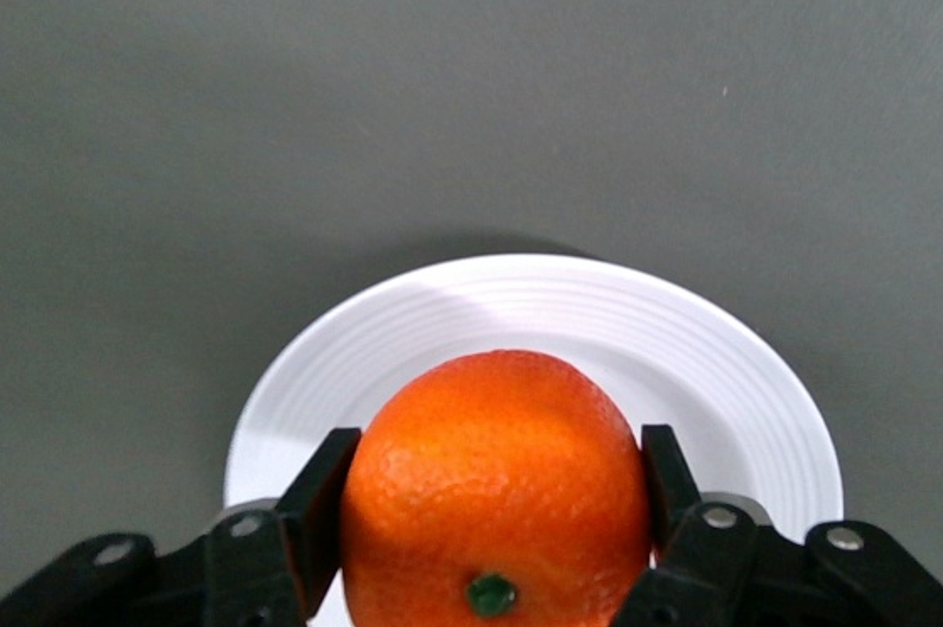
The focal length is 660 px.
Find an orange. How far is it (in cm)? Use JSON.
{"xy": [496, 498], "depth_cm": 12.0}
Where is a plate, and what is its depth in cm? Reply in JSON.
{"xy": [668, 354], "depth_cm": 21.7}
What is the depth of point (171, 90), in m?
0.222
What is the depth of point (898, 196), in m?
0.228
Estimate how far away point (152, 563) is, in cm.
10.6
